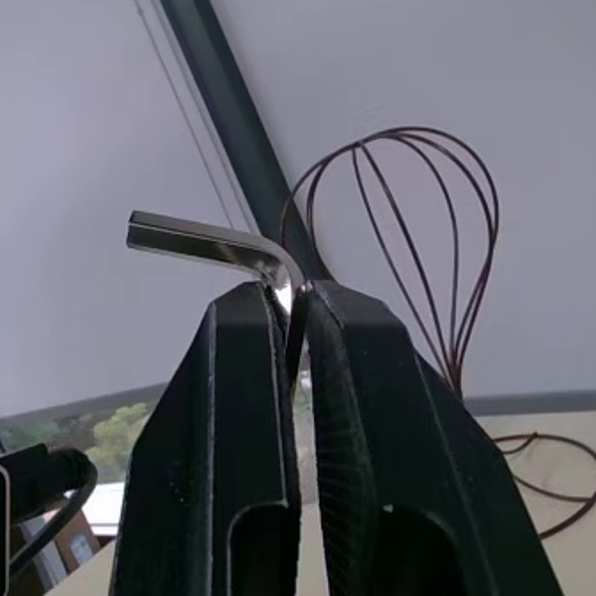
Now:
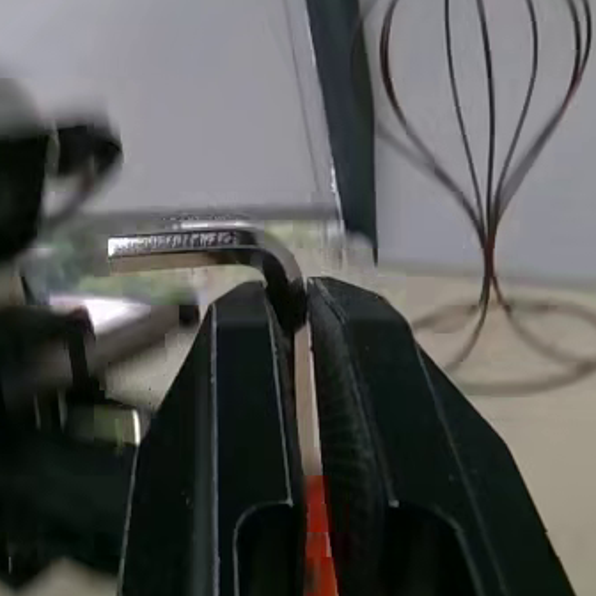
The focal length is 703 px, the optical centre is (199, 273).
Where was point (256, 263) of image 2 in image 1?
on the gripper
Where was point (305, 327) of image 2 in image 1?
on the gripper
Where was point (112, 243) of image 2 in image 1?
moved
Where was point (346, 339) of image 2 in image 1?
on the gripper
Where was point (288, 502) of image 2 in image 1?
on the gripper
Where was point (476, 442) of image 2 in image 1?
on the gripper
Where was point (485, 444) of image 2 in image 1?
on the gripper
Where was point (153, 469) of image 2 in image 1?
on the gripper
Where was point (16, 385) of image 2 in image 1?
out of view
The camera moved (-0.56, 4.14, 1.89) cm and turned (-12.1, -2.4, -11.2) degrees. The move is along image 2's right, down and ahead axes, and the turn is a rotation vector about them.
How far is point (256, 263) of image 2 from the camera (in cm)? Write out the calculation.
Same point in image 1: it moves with the camera, so can't triangulate
Depth by eye ~ 10.0 cm
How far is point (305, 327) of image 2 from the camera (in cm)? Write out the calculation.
Same point in image 1: it moves with the camera, so can't triangulate
Depth by eye ~ 9.4 cm
